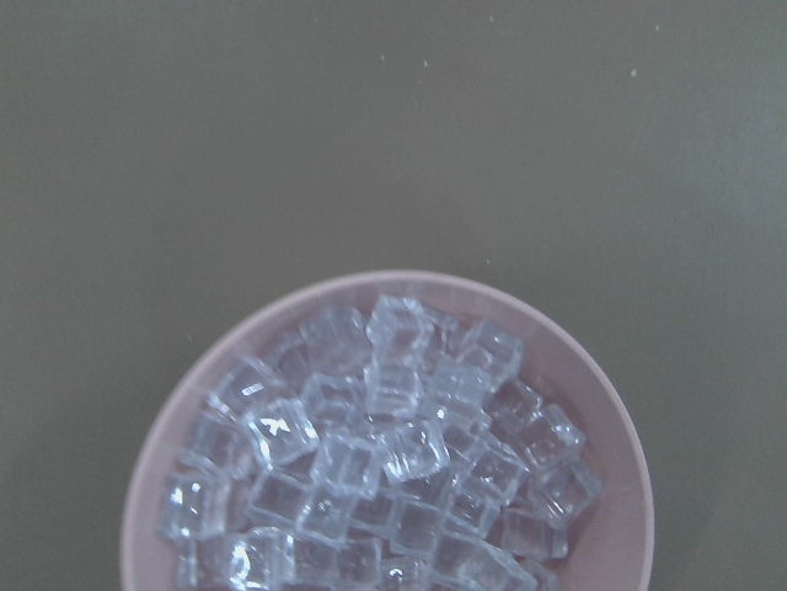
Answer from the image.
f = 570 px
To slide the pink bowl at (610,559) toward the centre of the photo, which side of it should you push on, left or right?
Right

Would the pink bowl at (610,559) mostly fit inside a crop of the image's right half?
Yes

